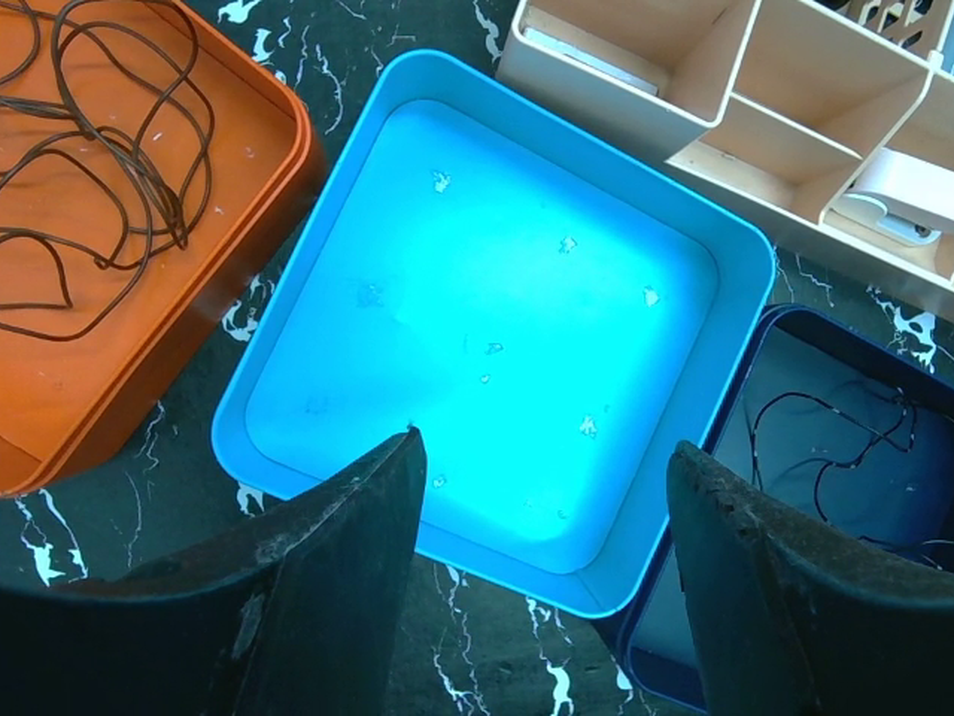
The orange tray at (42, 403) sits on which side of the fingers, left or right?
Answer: left
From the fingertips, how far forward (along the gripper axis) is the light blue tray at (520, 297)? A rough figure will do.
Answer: 14 cm
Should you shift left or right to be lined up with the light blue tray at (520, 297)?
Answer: left
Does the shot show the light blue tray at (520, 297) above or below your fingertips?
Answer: above
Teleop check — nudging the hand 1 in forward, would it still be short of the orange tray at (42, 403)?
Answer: yes
